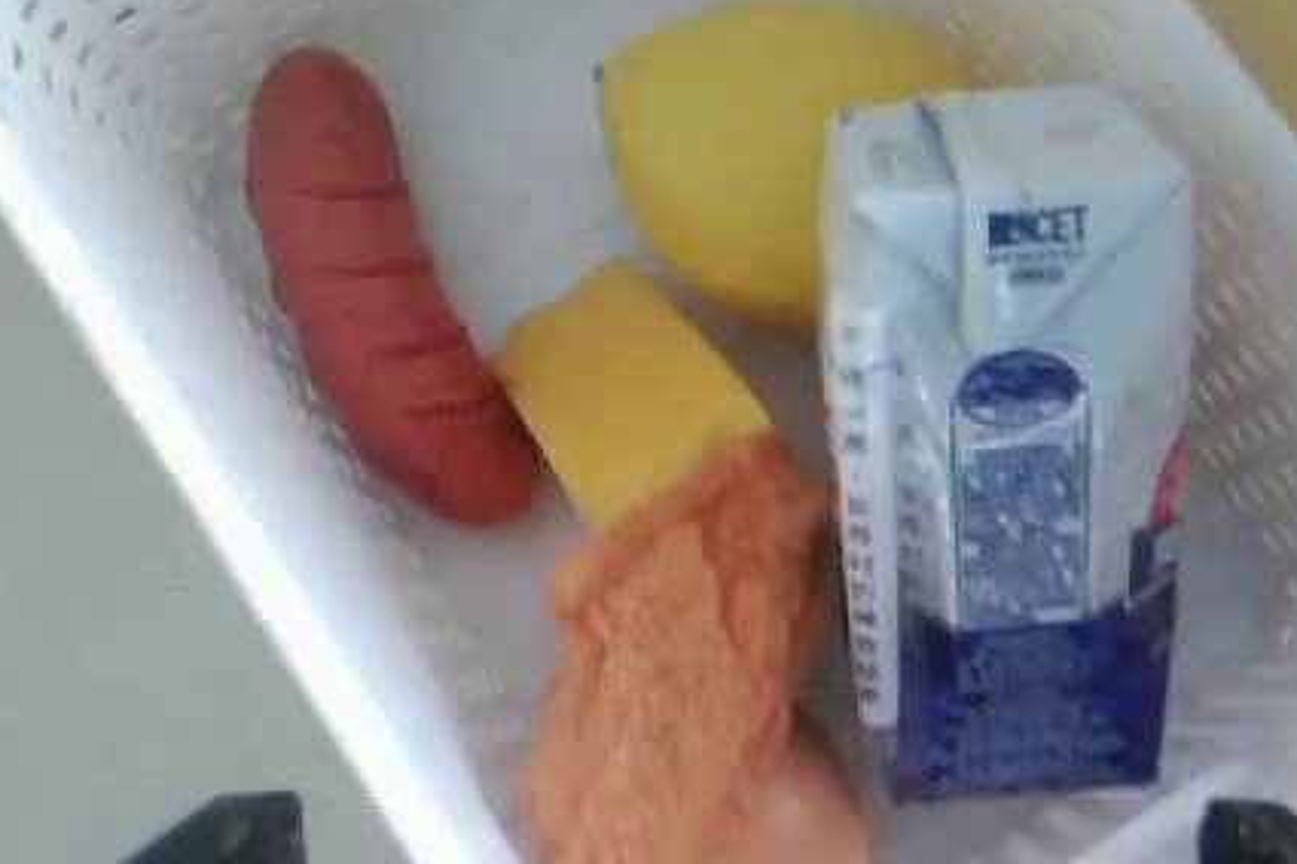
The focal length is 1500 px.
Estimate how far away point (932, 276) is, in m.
0.187
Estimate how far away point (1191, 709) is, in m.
0.262
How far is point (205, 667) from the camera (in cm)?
28.1
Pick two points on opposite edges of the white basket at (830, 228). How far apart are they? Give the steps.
True span ≈ 14.3 cm
Opposite edges: (251, 598), (1185, 2)
Span in the image = √((1185 - 251)² + (598 - 2)²) = 1108 px
